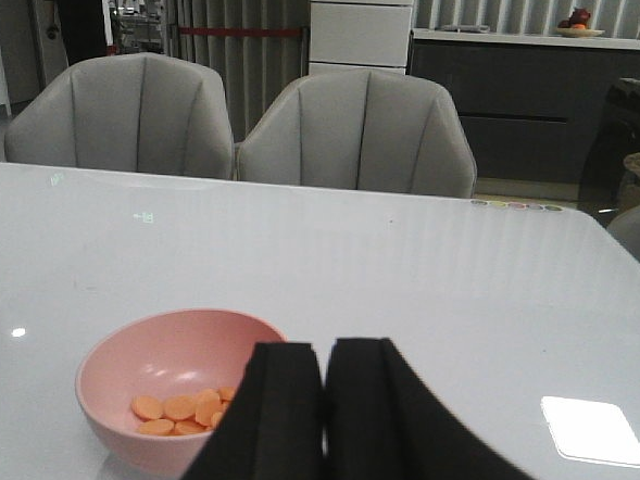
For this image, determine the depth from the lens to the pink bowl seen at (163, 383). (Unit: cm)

about 39.5 cm

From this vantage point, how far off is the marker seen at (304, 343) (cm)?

marker not visible

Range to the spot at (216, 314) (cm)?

about 40.7 cm

